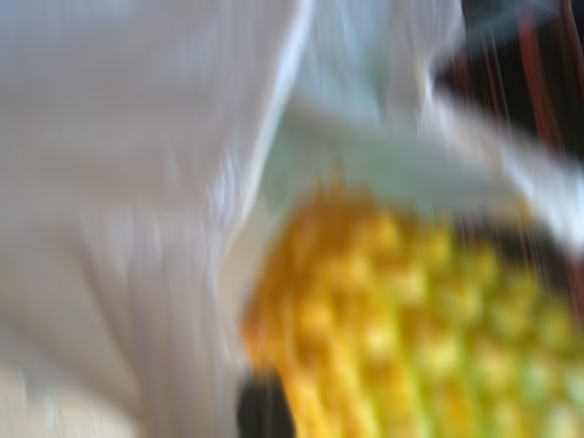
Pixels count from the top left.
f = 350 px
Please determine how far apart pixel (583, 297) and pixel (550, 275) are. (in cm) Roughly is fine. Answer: Straight line: 5cm.
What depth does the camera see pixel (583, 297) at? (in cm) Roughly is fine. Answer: About 58cm.
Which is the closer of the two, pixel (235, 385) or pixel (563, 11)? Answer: Closer: pixel (235, 385)
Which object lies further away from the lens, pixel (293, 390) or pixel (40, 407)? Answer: The farther one is pixel (40, 407).
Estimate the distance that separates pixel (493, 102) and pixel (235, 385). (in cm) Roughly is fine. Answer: Best guess: 73cm.
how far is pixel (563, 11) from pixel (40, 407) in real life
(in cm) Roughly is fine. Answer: Around 85cm, point to point.
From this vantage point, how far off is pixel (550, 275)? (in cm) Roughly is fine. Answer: It's 61cm away.
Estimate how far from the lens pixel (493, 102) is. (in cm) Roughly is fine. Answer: I'd say 66cm.
